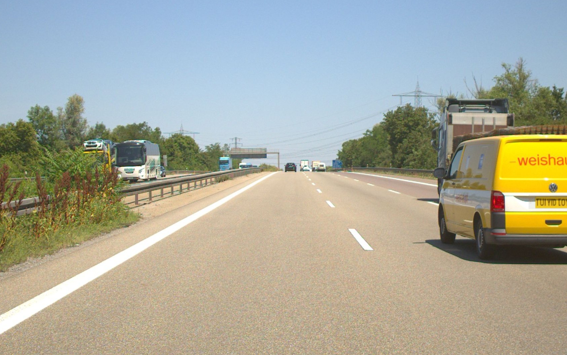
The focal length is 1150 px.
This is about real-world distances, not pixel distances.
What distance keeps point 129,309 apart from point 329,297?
2342 mm

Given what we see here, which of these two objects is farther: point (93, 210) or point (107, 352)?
point (93, 210)

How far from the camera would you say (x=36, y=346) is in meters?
9.29

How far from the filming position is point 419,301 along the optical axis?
12.5 m

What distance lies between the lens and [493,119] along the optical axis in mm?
42137

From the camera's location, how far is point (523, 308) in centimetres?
1200

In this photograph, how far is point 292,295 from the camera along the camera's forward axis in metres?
12.8

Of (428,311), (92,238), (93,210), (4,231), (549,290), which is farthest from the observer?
(93,210)

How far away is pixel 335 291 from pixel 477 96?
1210 inches

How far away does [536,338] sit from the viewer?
392 inches

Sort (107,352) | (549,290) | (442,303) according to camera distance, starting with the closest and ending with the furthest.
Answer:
(107,352)
(442,303)
(549,290)

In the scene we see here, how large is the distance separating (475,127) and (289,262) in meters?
26.2

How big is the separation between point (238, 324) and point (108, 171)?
16.6 metres

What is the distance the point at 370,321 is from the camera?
35.3 feet

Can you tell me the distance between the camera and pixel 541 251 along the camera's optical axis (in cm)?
1568

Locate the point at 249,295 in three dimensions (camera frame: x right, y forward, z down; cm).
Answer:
(-38, 1281, 131)

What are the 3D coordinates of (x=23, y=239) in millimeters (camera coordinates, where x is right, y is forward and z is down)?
(-4184, 18454, 992)

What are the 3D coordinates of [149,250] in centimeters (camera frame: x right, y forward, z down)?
(-219, 1877, 119)

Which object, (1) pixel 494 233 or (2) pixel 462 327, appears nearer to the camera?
(2) pixel 462 327

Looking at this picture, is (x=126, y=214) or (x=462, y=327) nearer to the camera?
(x=462, y=327)

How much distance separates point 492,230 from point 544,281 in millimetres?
2897

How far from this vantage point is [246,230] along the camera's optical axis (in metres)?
24.4

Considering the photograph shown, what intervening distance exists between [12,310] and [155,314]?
145cm
